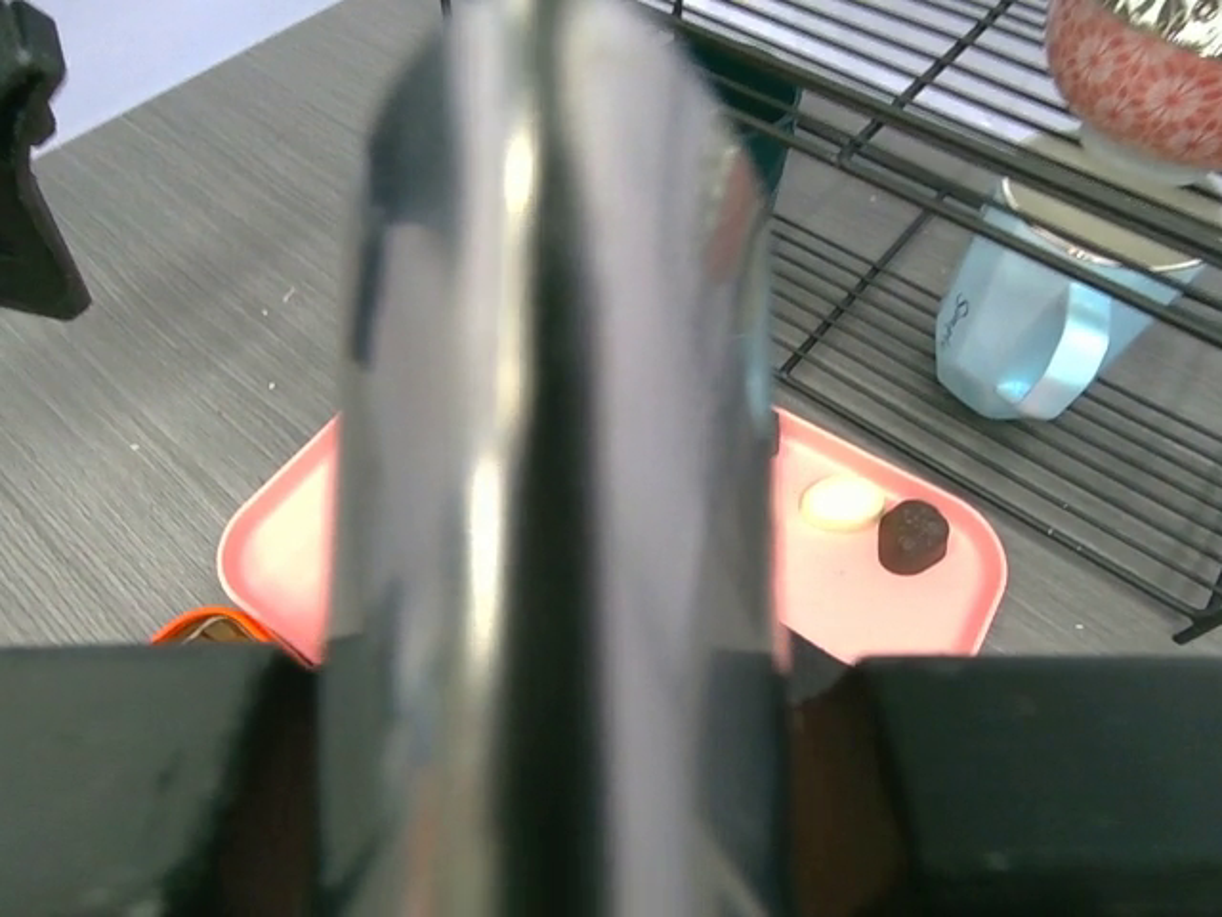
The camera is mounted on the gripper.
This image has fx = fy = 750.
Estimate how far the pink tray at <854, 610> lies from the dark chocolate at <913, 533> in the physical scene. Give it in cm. 4.2
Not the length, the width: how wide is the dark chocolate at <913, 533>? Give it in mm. 29
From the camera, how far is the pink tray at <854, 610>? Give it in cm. 32.4
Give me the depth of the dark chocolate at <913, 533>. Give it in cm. 32.6
